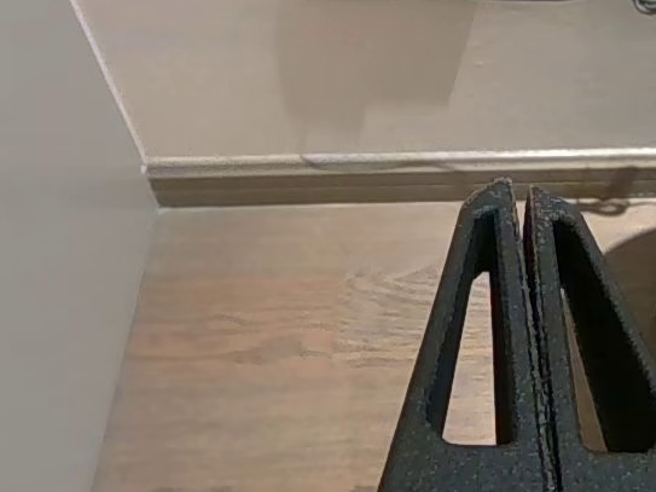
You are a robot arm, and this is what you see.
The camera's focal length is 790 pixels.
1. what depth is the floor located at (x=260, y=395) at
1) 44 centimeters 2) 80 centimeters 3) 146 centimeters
2
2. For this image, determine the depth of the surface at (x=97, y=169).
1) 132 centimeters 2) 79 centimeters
2
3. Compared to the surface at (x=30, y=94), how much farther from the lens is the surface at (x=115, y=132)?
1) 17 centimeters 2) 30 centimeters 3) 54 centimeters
1
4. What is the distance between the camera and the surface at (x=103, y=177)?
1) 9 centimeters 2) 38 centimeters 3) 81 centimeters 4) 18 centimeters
3
